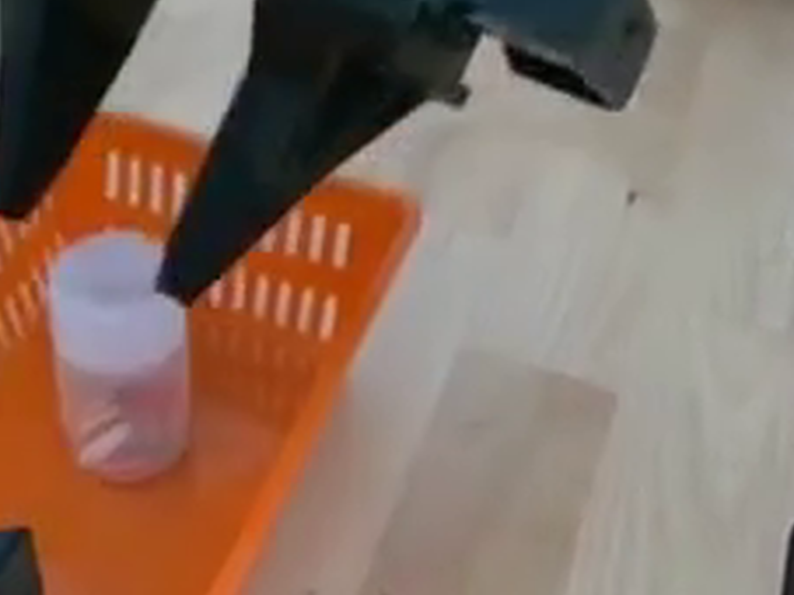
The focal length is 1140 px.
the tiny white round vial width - 1.2 in
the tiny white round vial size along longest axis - 2.6 in
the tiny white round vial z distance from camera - 10.4 in
